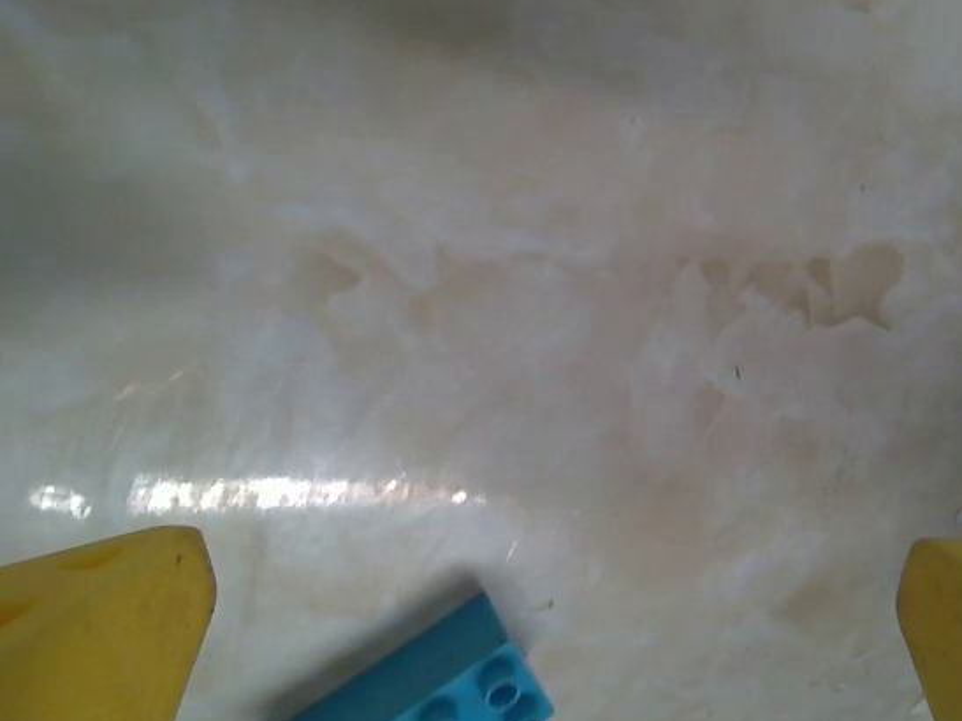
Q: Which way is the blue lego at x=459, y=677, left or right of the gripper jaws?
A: Left
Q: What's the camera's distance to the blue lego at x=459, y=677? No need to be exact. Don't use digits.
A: One hundred sixty-one millimetres
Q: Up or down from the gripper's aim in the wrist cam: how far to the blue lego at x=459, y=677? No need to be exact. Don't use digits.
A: Down: seventy-five millimetres
